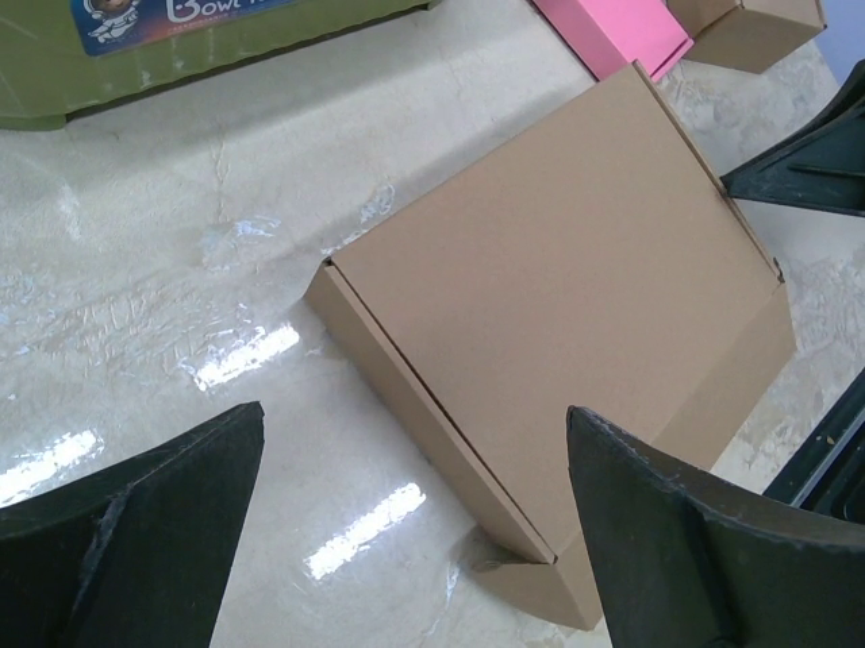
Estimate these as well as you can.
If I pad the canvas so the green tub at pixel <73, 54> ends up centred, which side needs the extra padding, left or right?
Left
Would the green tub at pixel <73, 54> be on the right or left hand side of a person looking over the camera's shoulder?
Left
